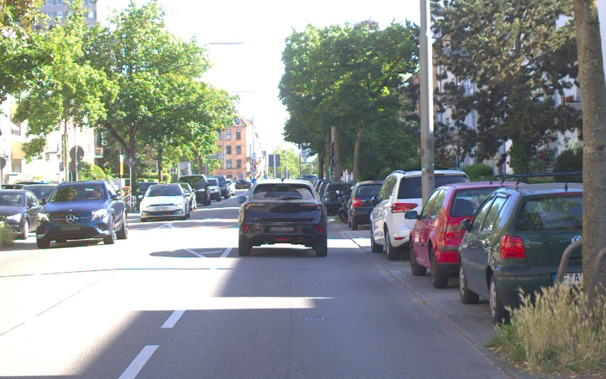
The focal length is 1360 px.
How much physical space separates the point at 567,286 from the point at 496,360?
192 centimetres

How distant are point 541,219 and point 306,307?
3814mm

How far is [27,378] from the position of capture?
34.5 ft

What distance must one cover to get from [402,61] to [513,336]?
3699 centimetres

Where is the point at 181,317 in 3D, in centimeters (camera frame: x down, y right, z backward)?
(143, -136, -1517)

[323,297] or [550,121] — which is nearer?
[323,297]

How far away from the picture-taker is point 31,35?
35992 millimetres

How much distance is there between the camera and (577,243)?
1326 centimetres

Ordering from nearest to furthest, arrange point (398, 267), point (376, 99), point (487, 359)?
point (487, 359) → point (398, 267) → point (376, 99)

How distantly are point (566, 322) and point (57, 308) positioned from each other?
7.56 meters

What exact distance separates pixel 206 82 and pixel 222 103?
2.17m

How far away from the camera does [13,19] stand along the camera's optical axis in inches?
1192

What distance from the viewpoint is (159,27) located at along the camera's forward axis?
246 ft

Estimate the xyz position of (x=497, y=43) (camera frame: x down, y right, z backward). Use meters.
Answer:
(-4.78, 6.40, -44.70)

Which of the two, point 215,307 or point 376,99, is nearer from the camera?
point 215,307

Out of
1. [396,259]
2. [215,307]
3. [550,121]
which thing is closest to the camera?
[215,307]

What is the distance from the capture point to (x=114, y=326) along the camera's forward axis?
1420 cm

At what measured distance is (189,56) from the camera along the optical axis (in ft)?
245

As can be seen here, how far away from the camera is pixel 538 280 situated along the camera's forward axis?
13177mm

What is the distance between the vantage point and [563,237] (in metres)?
13.3

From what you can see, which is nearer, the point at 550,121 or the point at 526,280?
the point at 526,280

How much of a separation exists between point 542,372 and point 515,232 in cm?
305

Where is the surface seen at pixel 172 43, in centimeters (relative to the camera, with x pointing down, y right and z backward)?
(-809, -731, -7576)
